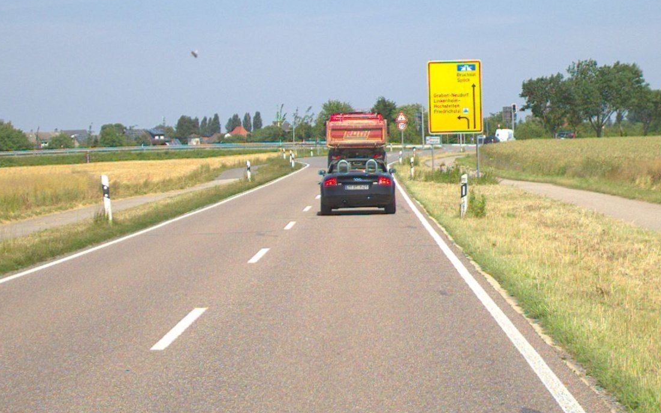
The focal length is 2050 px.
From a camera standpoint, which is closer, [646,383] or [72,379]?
[646,383]

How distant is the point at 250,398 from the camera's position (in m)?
12.5

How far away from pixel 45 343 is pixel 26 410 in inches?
175

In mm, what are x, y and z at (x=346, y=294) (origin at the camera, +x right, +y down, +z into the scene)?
(169, 902, 21351)

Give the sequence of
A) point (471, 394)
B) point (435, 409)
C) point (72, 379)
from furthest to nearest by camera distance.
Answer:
point (72, 379), point (471, 394), point (435, 409)

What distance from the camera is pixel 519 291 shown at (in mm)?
21693

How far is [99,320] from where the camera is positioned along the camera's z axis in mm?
18552

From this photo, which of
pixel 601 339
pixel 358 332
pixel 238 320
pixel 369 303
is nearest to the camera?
pixel 601 339

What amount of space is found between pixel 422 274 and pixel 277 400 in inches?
480

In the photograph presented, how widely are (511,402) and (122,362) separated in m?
3.43

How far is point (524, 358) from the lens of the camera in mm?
14776

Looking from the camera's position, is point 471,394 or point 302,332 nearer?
point 471,394

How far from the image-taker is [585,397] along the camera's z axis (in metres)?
12.6

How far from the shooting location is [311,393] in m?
12.8

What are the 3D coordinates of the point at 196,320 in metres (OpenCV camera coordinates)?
(-1.18, 1.00, 18.19)

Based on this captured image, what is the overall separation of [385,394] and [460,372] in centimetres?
124

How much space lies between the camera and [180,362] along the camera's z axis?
14629 millimetres

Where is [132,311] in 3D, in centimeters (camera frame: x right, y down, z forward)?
(-185, 98, 1923)

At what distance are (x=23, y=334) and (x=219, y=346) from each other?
2.37m

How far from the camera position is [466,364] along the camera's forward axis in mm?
14388

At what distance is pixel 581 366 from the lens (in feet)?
47.3

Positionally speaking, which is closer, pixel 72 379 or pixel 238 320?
pixel 72 379

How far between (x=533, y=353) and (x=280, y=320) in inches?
138
